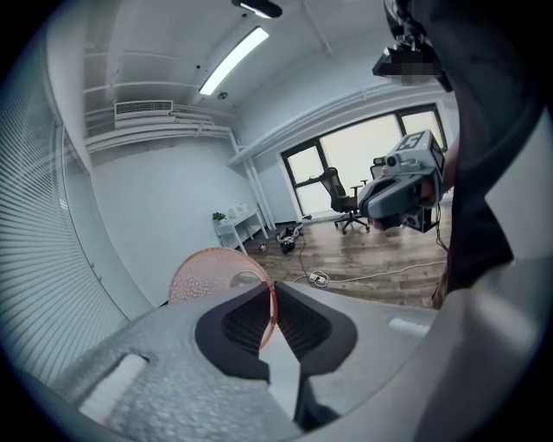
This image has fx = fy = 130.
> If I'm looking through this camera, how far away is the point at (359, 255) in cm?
About 151 cm.
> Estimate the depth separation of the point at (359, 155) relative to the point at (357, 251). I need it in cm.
About 73 cm.
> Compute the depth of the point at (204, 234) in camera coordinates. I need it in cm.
About 250 cm.
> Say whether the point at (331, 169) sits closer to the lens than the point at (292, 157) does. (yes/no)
Yes.
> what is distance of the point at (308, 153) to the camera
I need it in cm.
About 284 cm.
